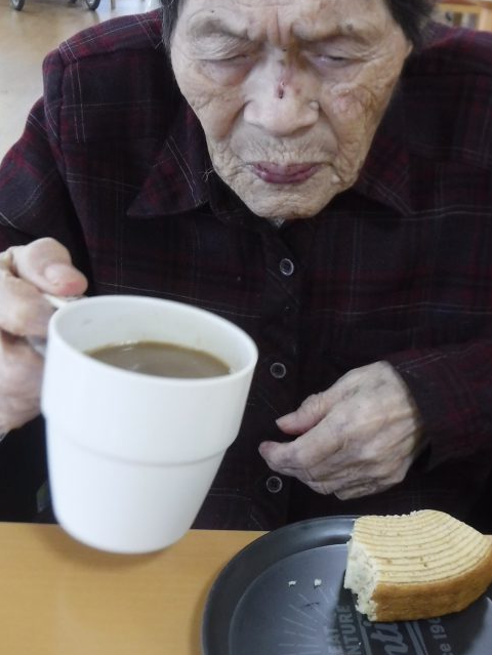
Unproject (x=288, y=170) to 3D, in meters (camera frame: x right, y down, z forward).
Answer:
(0.04, -0.16, 0.87)

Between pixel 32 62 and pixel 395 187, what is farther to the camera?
pixel 32 62

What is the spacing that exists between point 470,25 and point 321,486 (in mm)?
4282

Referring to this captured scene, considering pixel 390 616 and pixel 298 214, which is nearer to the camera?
pixel 390 616

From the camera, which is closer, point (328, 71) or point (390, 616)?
point (390, 616)

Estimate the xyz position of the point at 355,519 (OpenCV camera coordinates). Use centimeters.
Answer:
(10, 17, 76)

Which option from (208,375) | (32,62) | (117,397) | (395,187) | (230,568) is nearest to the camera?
(117,397)

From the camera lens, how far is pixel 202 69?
2.71 feet

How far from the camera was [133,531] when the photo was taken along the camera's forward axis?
0.56 meters

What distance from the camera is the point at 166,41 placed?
3.03 ft

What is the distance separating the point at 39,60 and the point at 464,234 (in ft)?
17.1

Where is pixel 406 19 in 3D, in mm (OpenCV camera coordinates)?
(157, -301, 845)

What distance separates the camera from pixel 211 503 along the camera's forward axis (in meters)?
1.07

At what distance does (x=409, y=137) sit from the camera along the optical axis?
1.03m

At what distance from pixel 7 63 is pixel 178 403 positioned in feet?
19.1

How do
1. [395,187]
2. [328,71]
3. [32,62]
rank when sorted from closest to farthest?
[328,71] < [395,187] < [32,62]

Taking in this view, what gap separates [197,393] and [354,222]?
1.92 feet

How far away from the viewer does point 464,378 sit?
93 cm

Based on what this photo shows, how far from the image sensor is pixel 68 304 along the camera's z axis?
559 mm

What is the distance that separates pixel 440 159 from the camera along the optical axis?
1033 millimetres

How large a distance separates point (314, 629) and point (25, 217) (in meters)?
0.59

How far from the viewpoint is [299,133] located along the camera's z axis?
841 millimetres

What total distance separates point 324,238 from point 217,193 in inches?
5.3
